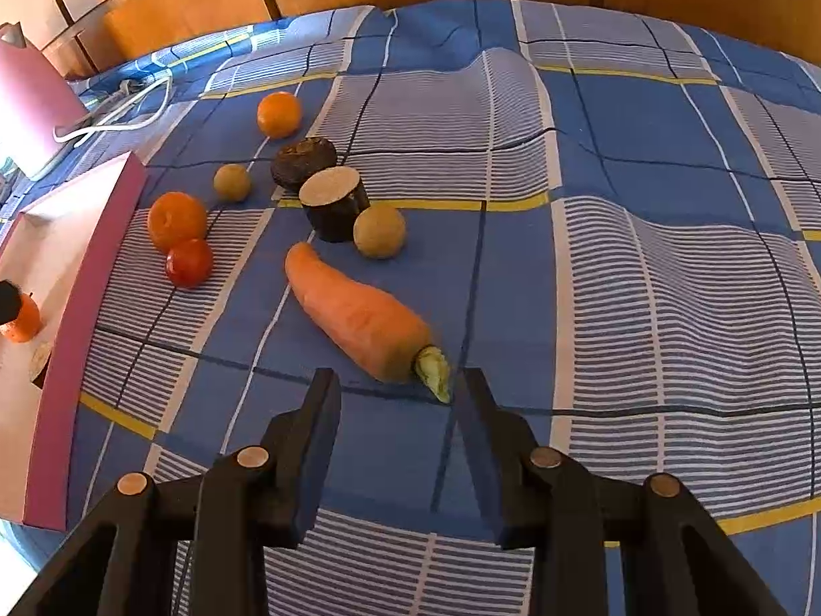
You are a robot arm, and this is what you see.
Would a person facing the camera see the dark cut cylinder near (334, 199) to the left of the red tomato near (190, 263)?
yes
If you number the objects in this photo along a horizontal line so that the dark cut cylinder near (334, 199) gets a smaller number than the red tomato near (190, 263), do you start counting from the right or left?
right
